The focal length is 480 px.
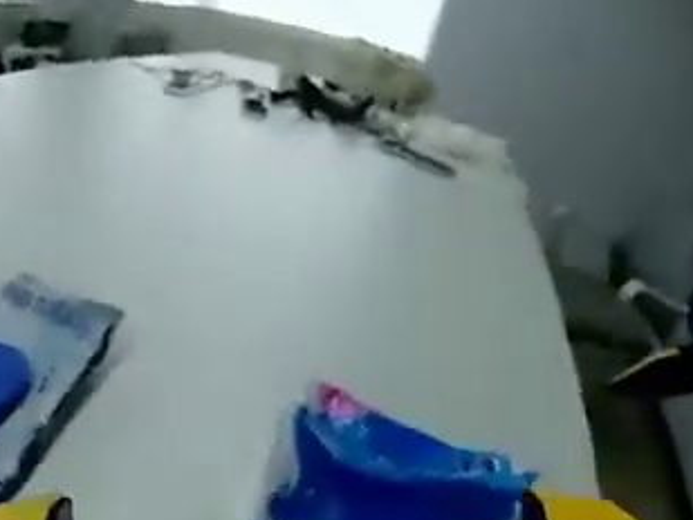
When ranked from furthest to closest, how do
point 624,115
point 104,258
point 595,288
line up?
point 624,115, point 595,288, point 104,258

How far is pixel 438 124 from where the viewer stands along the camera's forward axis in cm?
130.0

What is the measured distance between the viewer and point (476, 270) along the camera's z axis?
0.53 meters

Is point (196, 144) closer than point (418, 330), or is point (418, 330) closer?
point (418, 330)

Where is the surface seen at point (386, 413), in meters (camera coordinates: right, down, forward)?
(0.027, 0.096, 0.289)

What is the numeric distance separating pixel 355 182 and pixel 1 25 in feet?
8.30

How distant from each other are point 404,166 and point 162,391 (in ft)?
2.19

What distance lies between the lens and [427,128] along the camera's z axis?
120.3 centimetres

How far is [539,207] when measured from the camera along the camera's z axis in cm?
213.6

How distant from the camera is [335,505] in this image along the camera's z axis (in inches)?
7.98

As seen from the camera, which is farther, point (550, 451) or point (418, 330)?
point (418, 330)

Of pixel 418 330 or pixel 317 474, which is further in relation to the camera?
pixel 418 330

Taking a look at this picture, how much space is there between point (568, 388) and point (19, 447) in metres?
0.40

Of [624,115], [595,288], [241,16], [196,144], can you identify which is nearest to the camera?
[196,144]

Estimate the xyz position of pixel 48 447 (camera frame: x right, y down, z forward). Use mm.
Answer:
(-146, 92, 188)

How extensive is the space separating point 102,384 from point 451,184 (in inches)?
27.88

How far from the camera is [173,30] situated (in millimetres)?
2222

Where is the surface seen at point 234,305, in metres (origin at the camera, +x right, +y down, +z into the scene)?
(-0.082, 0.033, 0.340)

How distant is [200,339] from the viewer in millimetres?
298

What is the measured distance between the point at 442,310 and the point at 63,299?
31.3cm

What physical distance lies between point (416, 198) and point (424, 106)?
940mm

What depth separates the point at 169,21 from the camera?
2208 mm

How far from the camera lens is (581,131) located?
1967mm
